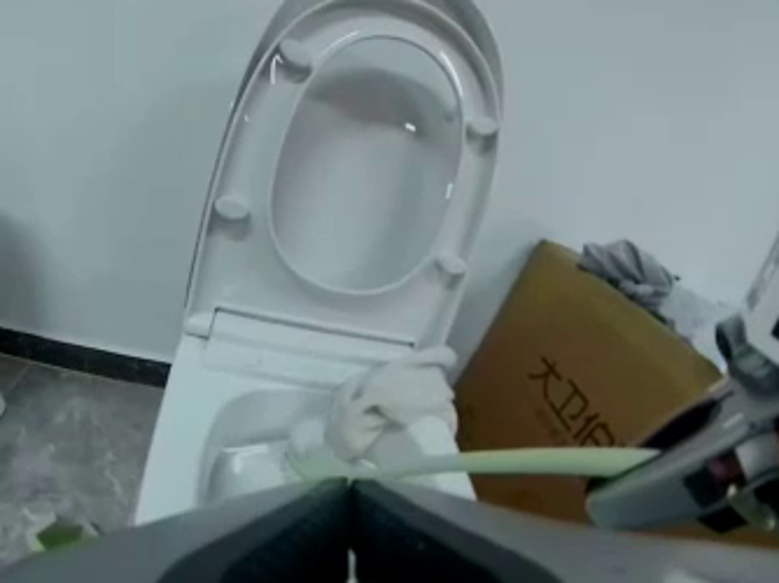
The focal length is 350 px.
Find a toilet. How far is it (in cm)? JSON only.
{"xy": [346, 201], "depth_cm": 48.1}
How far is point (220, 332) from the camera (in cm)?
44.1
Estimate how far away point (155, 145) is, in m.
0.588
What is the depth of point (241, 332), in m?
0.451
